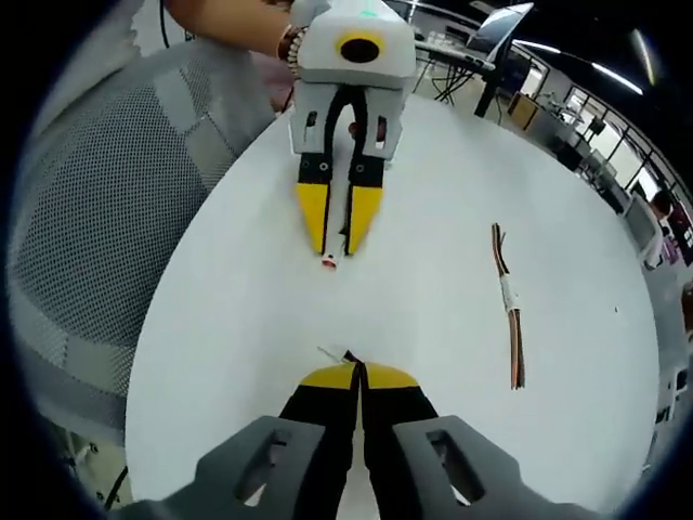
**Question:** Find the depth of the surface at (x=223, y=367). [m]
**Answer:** Approximately 0.115 m.

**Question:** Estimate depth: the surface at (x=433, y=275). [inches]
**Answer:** 6.6 in, roughly.

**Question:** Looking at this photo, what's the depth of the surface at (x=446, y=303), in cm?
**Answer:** It's roughly 15.7 cm from the lens.

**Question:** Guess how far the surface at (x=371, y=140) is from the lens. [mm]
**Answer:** Around 145 mm.

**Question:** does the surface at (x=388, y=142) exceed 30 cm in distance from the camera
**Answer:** No.

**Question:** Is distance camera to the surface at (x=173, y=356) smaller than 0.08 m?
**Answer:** No.

